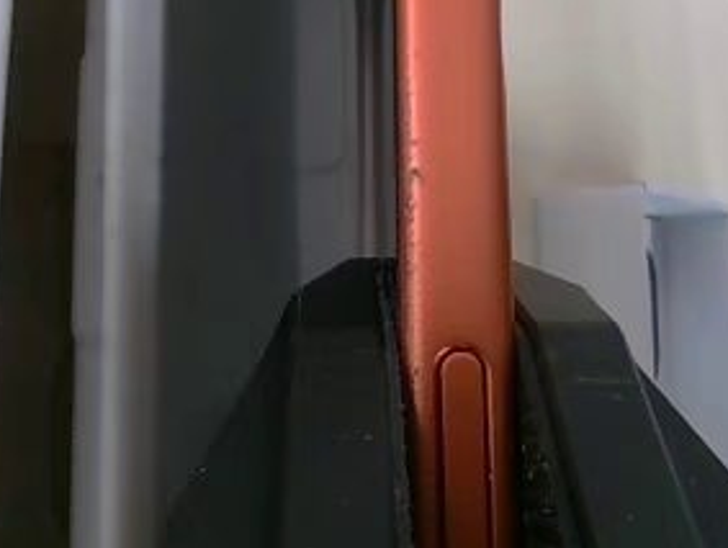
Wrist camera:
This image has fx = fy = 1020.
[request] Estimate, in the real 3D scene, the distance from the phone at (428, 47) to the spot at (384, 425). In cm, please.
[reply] That's roughly 2.9 centimetres.
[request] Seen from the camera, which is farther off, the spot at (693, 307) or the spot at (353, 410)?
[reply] the spot at (693, 307)
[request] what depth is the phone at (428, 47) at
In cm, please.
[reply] Around 7.7 centimetres.
